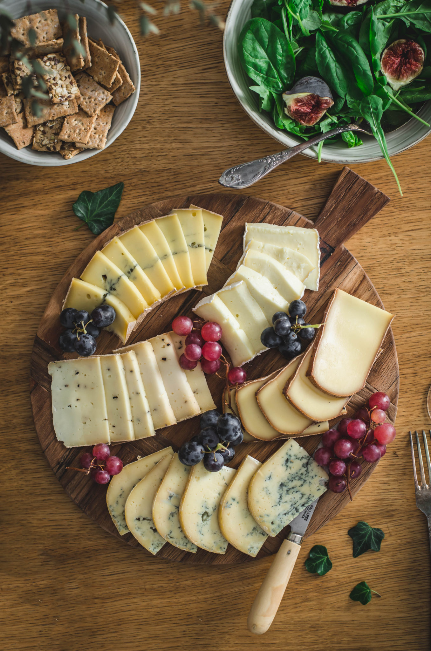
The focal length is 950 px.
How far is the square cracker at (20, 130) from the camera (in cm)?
96.1
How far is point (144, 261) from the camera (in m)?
1.01
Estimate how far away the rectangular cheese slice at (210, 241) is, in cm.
101.8
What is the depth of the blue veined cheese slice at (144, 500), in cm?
100.6
